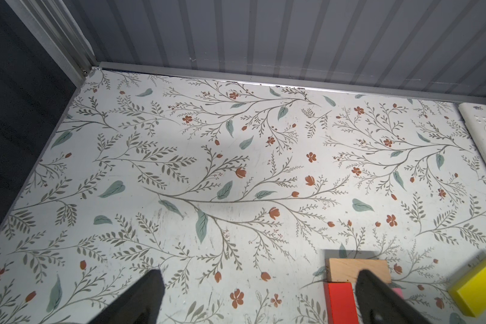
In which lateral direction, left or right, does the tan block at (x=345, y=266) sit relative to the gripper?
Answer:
Relative to the gripper, the tan block at (x=345, y=266) is on the right.
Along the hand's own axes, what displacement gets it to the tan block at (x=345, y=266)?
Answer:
The fingertips will meet the tan block at (x=345, y=266) after a gripper-frame move of 4.2 inches right, 5.1 inches down and 4.2 inches forward.
